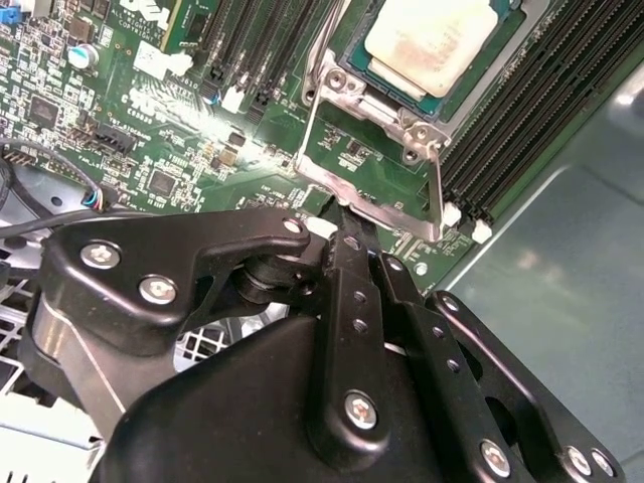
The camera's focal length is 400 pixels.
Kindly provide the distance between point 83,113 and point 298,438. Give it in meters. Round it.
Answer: 0.18
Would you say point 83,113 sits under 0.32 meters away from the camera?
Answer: Yep.
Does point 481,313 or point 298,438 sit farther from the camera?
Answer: point 481,313
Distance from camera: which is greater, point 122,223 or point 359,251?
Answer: point 359,251
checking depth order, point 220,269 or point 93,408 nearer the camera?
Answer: point 93,408
